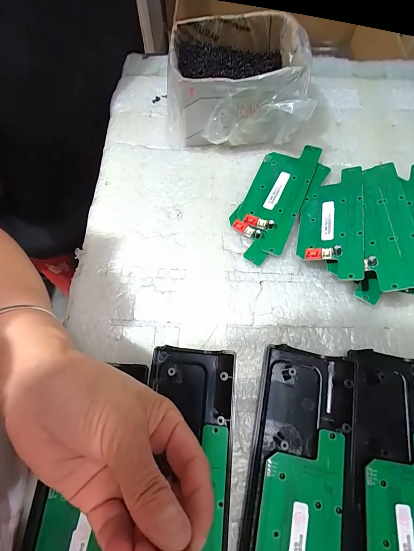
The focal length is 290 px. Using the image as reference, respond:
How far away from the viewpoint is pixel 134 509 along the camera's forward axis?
12.7 cm

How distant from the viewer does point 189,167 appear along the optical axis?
0.325 m

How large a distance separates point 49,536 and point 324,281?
28.5 centimetres

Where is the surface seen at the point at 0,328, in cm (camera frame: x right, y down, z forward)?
(-12.9, 3.3, 18.3)

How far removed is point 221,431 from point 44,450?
11.8cm

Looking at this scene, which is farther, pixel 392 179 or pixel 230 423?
pixel 392 179

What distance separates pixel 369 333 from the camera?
25.4 centimetres

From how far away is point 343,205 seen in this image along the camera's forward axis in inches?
10.97

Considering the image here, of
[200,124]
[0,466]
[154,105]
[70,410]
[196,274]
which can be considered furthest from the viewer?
[154,105]

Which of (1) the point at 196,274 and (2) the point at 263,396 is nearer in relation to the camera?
(2) the point at 263,396

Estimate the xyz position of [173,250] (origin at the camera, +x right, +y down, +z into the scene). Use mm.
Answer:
(-32, -25, 286)

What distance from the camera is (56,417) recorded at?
0.482 feet

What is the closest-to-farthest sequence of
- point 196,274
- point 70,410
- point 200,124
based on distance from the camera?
point 70,410 → point 196,274 → point 200,124

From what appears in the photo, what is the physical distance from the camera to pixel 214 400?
23.3 centimetres

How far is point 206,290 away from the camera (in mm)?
271

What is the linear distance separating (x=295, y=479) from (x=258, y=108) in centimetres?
32.2

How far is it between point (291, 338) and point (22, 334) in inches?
7.92

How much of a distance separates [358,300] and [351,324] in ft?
0.079

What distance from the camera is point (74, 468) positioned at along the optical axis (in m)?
0.157

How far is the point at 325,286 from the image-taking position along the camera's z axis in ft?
0.887

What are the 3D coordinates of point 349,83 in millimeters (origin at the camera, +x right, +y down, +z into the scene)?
(179, -242, 366)

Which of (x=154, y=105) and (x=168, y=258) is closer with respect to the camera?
(x=168, y=258)

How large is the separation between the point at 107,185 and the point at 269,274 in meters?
0.196
